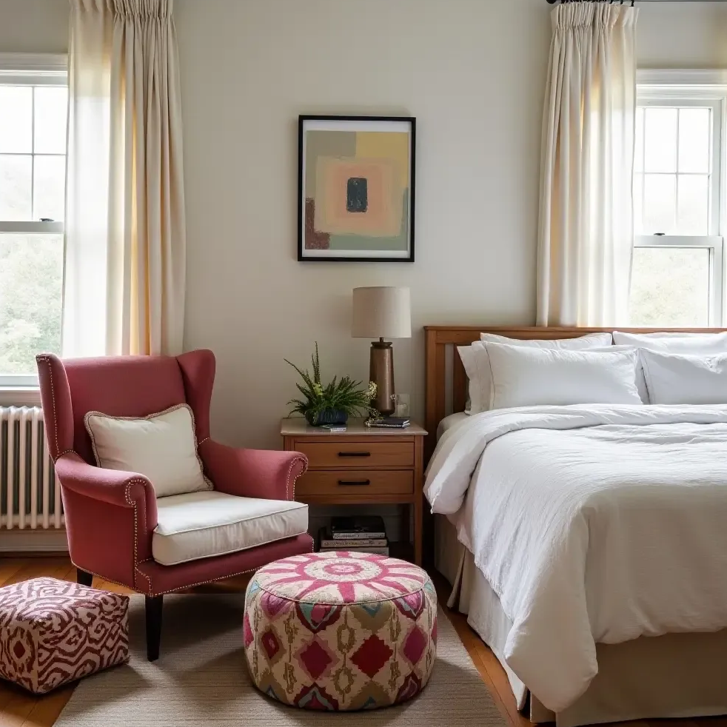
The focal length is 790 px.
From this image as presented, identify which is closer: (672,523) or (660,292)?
(672,523)

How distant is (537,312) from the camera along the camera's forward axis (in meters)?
3.80

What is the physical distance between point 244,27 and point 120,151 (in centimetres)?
83

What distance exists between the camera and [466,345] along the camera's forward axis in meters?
3.75

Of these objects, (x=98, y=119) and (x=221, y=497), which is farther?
(x=98, y=119)

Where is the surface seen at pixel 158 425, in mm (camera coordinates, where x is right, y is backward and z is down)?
(-810, -3106, 244)

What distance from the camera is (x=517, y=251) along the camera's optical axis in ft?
12.6

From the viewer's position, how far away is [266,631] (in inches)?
87.0

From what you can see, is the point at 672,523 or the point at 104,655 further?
the point at 104,655

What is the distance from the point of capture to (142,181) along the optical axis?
3.61m

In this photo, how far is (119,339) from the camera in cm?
361

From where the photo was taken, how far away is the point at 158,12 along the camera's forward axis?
360 cm

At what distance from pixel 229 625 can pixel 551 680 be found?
1354 millimetres

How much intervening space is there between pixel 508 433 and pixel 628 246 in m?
1.52

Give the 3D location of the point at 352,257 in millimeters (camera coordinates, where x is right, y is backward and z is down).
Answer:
(-55, -3749, -506)

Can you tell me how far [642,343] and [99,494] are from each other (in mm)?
2441

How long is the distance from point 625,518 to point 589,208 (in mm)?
2208

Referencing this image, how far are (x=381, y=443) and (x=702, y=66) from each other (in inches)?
96.0

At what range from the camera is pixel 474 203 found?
12.5ft

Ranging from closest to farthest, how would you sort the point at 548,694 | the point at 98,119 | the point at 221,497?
1. the point at 548,694
2. the point at 221,497
3. the point at 98,119

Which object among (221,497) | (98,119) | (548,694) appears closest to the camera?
(548,694)

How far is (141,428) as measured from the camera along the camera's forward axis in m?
3.05

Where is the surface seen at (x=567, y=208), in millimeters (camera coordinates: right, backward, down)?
(970, -3744, -737)
